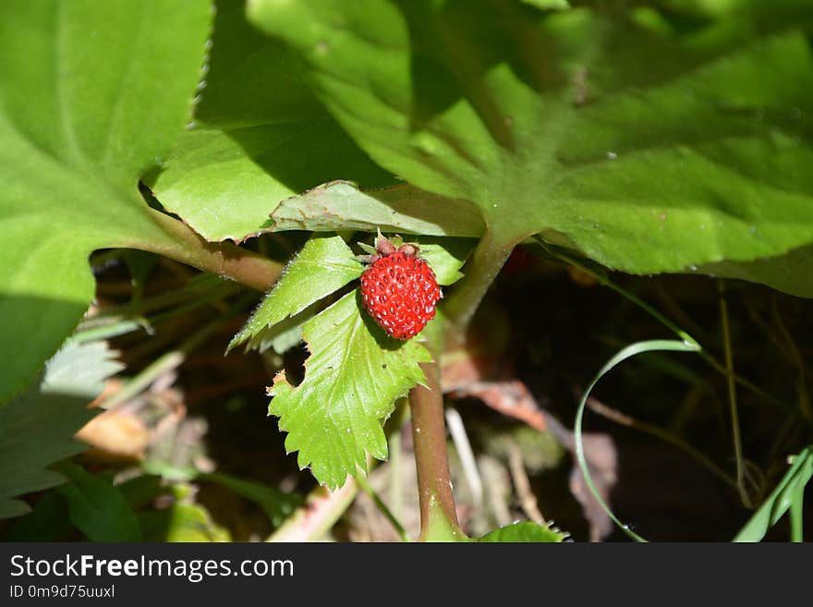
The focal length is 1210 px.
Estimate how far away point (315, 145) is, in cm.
17.0
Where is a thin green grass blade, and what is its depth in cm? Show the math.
Position in the image: (583, 406)
Edge pixels: (592, 492), (646, 341)
Apparent size = √((646 - 592)² + (492 - 341)²) = 160 px
Physical size ≈ 2.3 cm
Depth = focal length × physical size / apparent size = 1210 × 2.3 / 160 = 17.4 cm
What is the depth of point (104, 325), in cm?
22.1
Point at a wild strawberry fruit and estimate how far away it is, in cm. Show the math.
Position in the image: (399, 289)
Edge pixels: (382, 236), (411, 336)
Apparent size = √((411 - 382)² + (336 - 236)²) = 104 px
Physical size ≈ 1.4 cm
Depth = focal length × physical size / apparent size = 1210 × 1.4 / 104 = 16.3 cm
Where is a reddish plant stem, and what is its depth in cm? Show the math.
Position in the image: (431, 451)
Edge pixels: (424, 364), (426, 536)
Apparent size = √((426 - 424)² + (536 - 364)²) = 172 px
Physical size ≈ 2.6 cm
Depth = focal length × physical size / apparent size = 1210 × 2.6 / 172 = 18.3 cm
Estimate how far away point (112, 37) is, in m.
0.14
